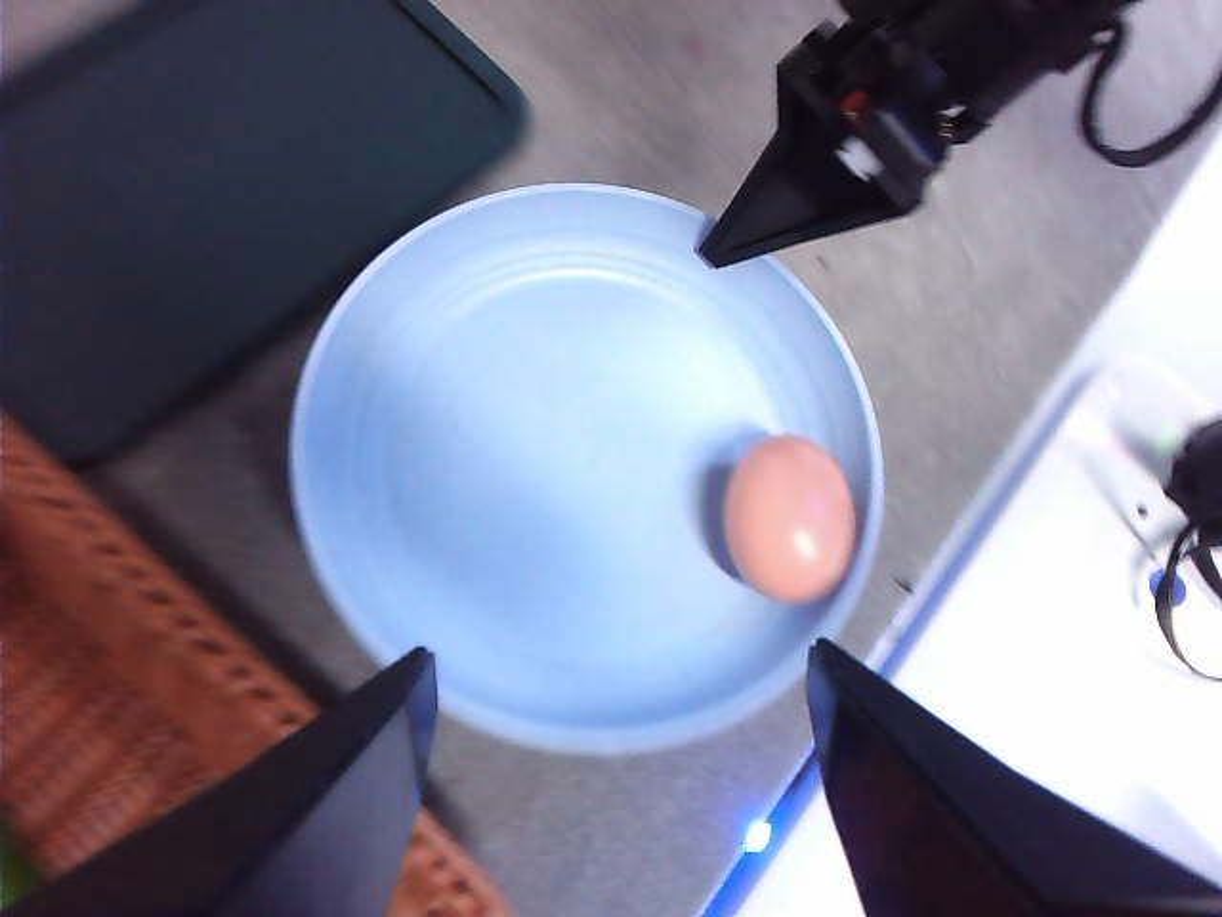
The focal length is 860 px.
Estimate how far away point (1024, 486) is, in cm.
41.7
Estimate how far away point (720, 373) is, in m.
0.385
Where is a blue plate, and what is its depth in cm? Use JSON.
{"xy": [537, 390], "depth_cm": 37.3}
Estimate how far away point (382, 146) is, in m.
0.399
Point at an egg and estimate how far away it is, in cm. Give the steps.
Pixel: (787, 514)
Edges: (789, 436), (789, 602)
Size in pixels = 602 − 436 = 166 px
Physical size ≈ 6.4 cm
Distance = focal length × physical size / size in pixels = 860 × 6.4 / 166 = 33.2 cm
